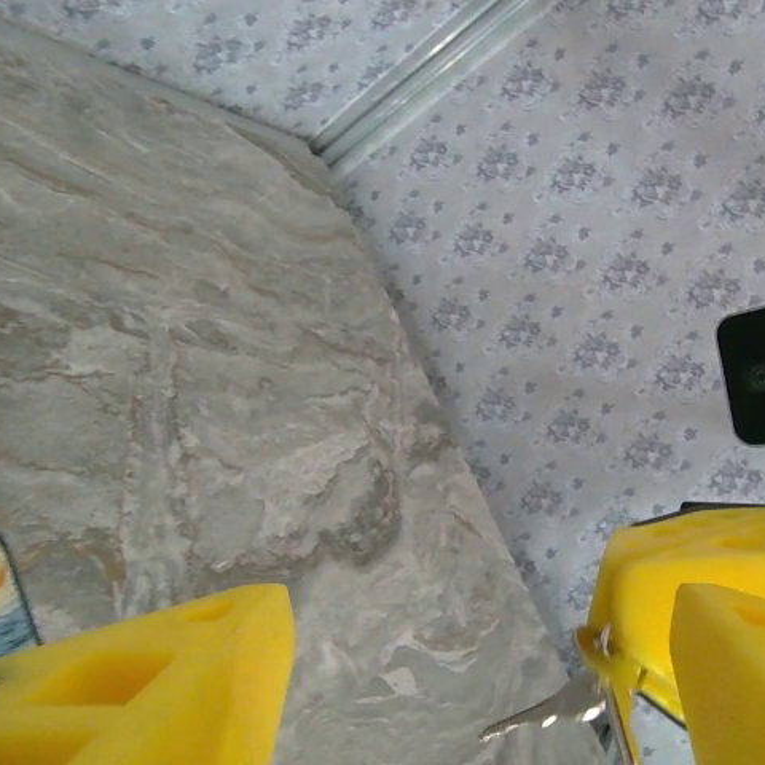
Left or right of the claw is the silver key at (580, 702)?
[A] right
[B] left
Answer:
[A] right
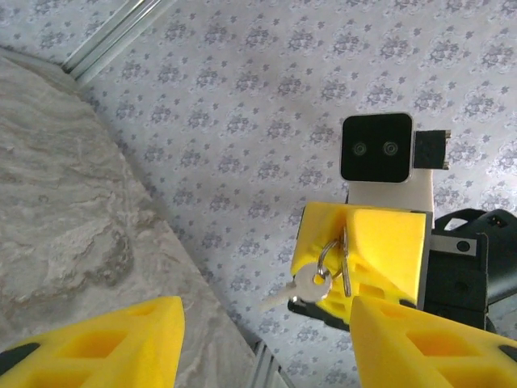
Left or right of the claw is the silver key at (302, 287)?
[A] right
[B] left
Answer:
[A] right
